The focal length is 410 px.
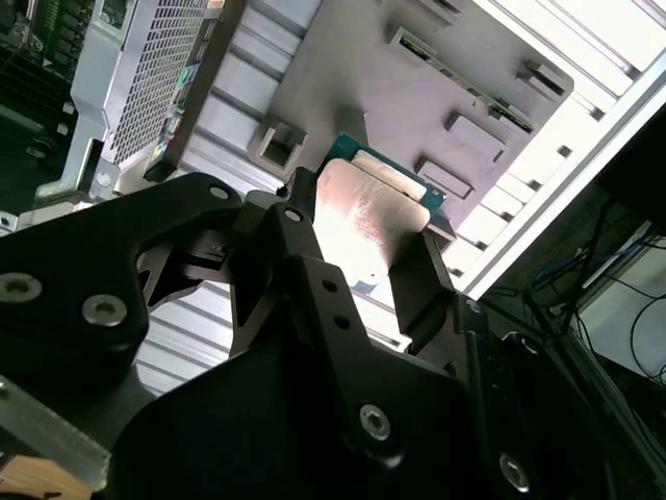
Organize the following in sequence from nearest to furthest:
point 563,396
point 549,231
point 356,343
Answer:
point 356,343
point 563,396
point 549,231

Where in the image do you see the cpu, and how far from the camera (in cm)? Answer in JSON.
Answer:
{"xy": [370, 217], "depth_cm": 15.0}

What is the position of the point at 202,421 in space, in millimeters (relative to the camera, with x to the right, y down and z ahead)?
(-19, 26, 60)

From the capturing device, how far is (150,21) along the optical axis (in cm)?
20.5

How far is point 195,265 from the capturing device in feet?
0.36

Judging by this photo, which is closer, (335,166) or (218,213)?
(218,213)

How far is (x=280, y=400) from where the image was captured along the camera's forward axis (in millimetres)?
69

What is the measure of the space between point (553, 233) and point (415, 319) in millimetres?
1384

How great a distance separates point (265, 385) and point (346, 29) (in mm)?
327

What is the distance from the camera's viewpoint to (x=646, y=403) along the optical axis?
1.64 m

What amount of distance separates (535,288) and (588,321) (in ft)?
0.71

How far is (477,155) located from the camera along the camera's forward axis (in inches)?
14.79

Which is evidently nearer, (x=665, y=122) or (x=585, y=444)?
(x=585, y=444)

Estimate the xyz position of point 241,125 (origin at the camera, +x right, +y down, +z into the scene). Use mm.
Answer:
(-81, -110, 374)

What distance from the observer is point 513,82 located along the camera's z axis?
0.34 meters

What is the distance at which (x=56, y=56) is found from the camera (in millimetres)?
327

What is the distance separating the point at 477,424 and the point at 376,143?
1.061 feet

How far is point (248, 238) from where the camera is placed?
115 millimetres
